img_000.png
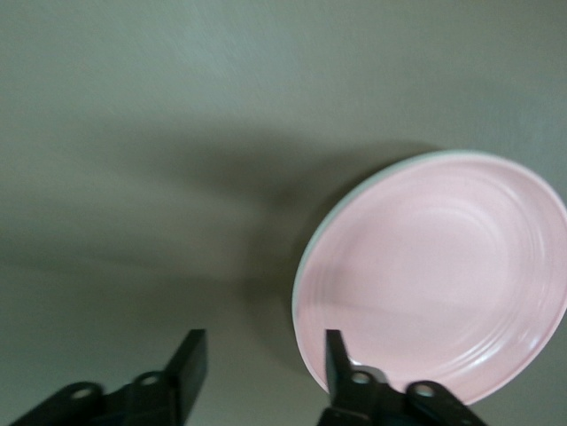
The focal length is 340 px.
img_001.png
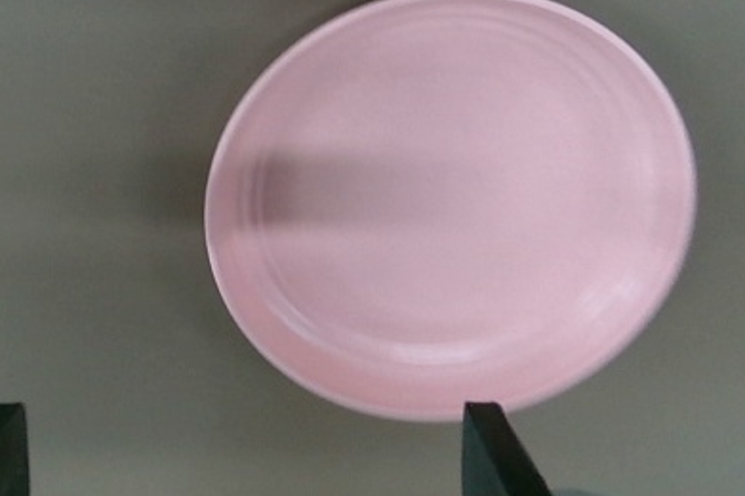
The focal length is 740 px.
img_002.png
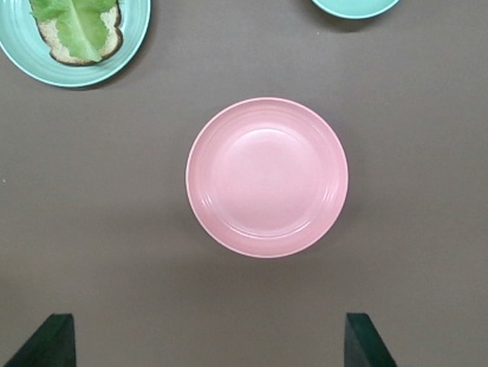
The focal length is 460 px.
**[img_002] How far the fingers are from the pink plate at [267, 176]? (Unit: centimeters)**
Roughly 42.3 cm.

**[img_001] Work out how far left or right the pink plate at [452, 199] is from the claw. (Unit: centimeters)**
8.0 cm to the right, roughly.

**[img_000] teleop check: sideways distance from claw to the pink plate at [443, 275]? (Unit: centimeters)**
12.4 cm to the right, roughly.

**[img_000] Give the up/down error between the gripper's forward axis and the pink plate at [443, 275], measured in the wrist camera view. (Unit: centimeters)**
Nudge it 1.2 cm up.

